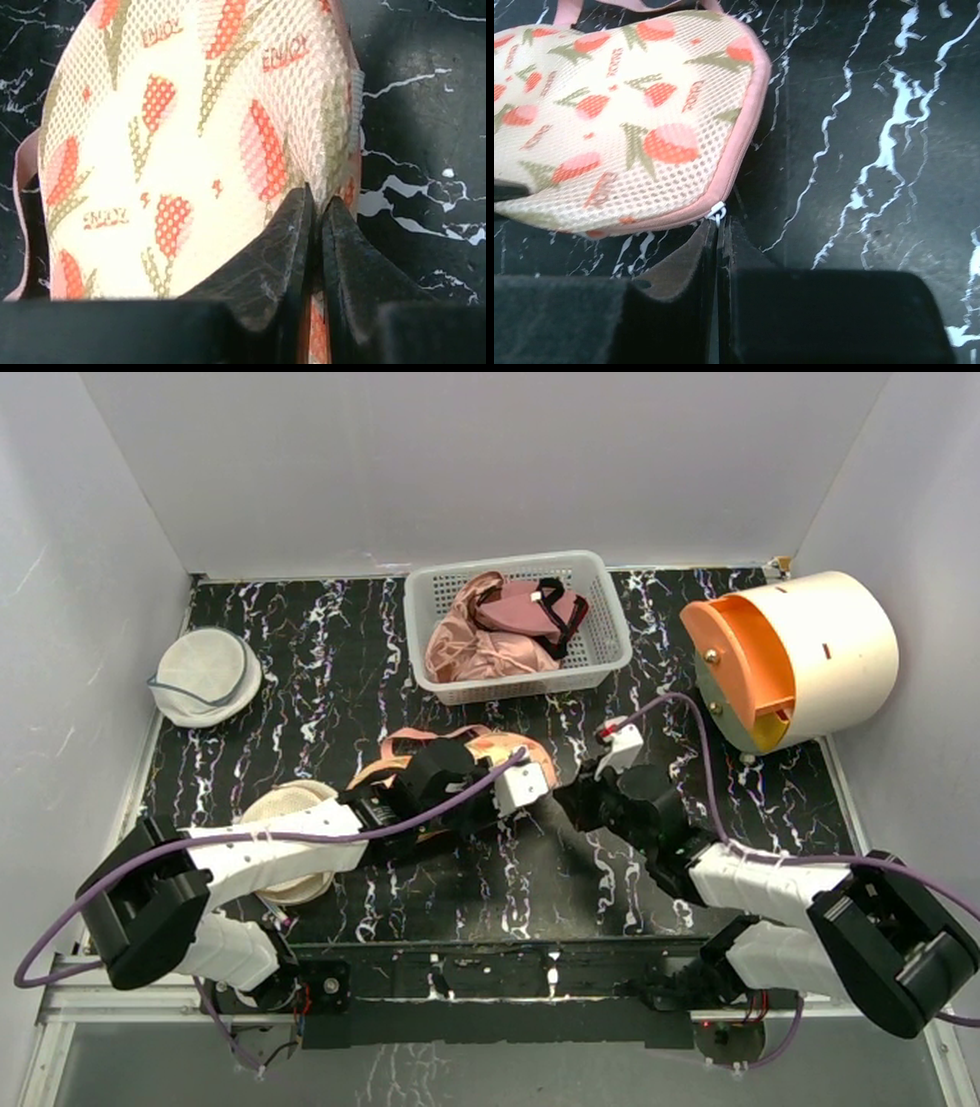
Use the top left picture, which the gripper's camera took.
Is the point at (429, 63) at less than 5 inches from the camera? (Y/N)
N
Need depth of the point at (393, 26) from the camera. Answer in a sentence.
That's 9.0 inches.
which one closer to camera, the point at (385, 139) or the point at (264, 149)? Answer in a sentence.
Pretty sure it's the point at (264, 149).
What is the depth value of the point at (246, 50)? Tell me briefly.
Roughly 6.6 inches.
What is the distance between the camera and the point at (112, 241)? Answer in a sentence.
The depth is 8.2 inches.
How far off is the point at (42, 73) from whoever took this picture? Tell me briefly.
12.1 inches or so.
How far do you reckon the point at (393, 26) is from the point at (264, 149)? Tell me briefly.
About 4.1 inches.
